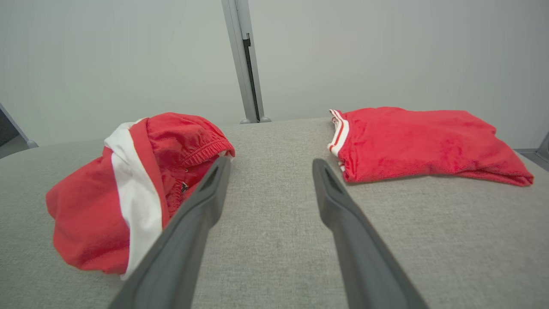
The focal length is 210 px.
[request] Is the point at (50, 179) more than 5 in from where the picture was taken?
[reply] Yes.
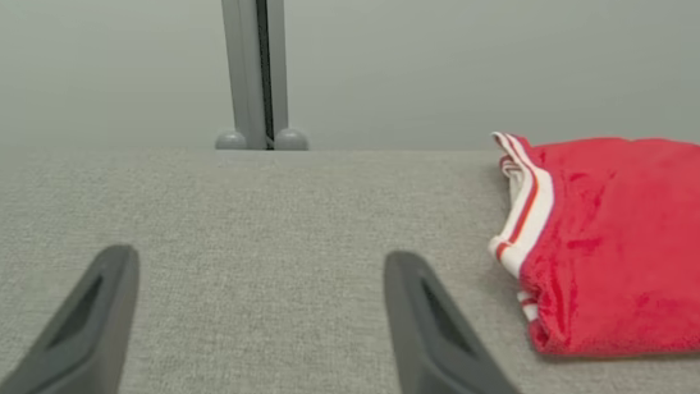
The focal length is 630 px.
[request] Is the point at (88, 3) more than 47 in from where the picture was taken?
[reply] No.
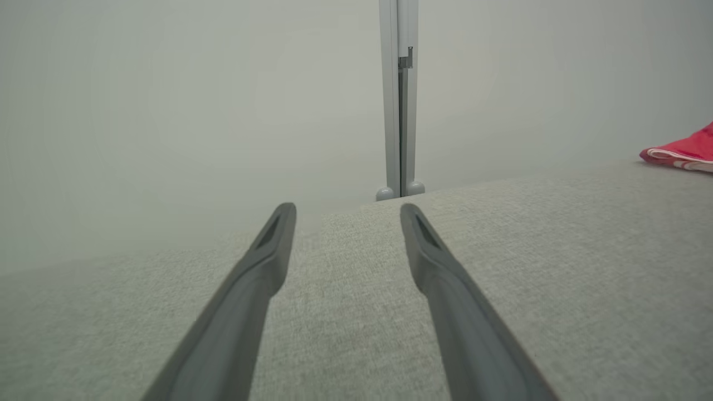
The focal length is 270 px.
[request] Is the point at (575, 108) more than 60 in from where the picture was taken?
[reply] No.
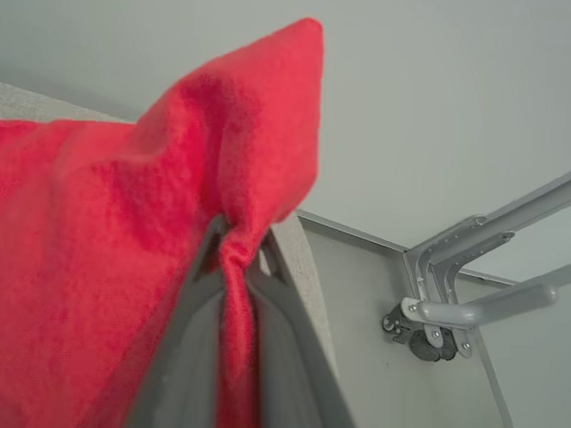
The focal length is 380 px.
[request] Is the point at (413, 21) more than 43 in from where the picture was taken?
[reply] No.
